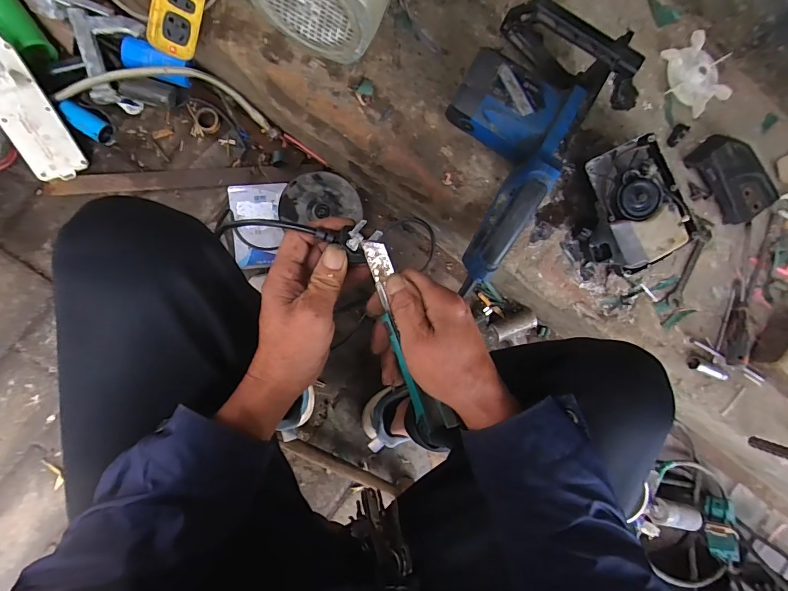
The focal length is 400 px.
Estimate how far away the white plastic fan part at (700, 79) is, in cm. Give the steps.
Edge pixels: (661, 51), (700, 115)
Actual span ≈ 13.4 cm
Span in the image = √((700 − 661)² + (115 − 51)²) = 75 px
Distance = focal length × actual span ÷ span in the image = 400 × 13.4 ÷ 75 = 71.5 cm
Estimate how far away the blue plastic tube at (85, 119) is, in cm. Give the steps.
Edge pixels: (57, 103), (114, 141)
Actual span ≈ 11.5 cm
Span in the image = √((114 − 57)² + (141 − 103)²) = 69 px
Distance = focal length × actual span ÷ span in the image = 400 × 11.5 ÷ 69 = 66.7 cm
